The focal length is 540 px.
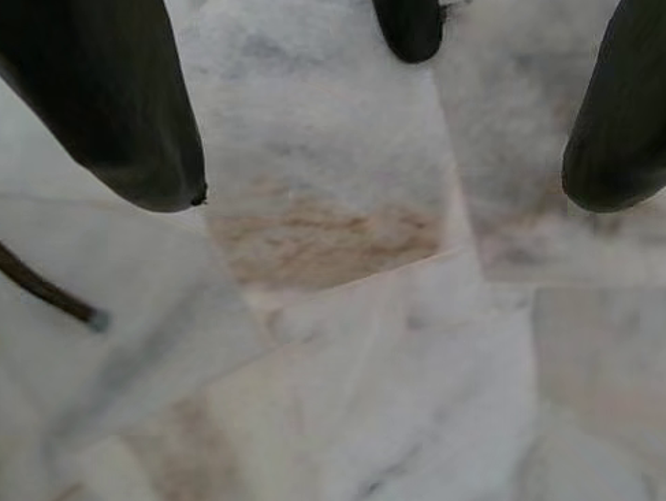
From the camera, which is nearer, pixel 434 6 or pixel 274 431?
pixel 434 6

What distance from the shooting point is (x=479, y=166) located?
666mm

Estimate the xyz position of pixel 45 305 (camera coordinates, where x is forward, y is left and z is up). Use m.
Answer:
(0.747, 0.378, -0.073)

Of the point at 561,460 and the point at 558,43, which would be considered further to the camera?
the point at 561,460

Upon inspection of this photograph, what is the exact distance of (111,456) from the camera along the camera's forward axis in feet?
2.662

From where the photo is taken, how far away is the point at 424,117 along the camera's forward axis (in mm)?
657

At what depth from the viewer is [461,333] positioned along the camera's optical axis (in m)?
0.707

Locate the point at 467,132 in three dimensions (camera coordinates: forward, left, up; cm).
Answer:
(65.9, -16.5, 14.5)

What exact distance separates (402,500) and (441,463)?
7.9 cm

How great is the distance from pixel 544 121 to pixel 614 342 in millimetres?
320

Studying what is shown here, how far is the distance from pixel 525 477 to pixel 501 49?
0.588 m

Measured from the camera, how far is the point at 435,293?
27.46 inches

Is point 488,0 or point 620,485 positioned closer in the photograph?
point 488,0

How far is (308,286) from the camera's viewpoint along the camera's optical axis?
69.6cm

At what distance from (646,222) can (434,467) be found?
1.433 ft

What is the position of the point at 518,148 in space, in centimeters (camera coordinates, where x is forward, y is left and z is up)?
(66.0, -23.1, 12.6)

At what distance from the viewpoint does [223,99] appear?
65.6 cm

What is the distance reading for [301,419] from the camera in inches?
28.94

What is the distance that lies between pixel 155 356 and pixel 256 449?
18.5 centimetres

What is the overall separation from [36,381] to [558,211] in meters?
0.759

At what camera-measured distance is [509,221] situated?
67.8 cm
